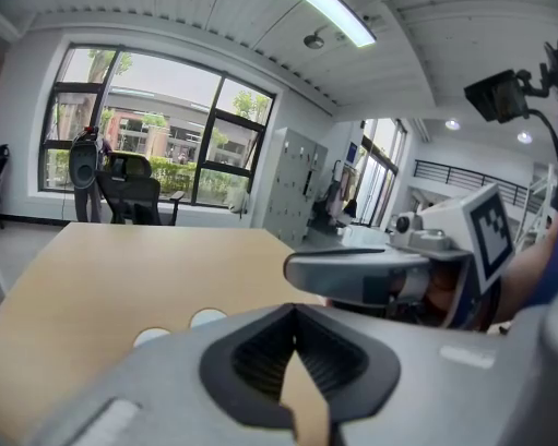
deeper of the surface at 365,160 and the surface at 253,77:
the surface at 365,160
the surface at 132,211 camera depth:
3.4 ft
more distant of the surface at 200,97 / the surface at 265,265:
the surface at 200,97
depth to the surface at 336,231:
12.5 ft
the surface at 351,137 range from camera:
10.9 ft
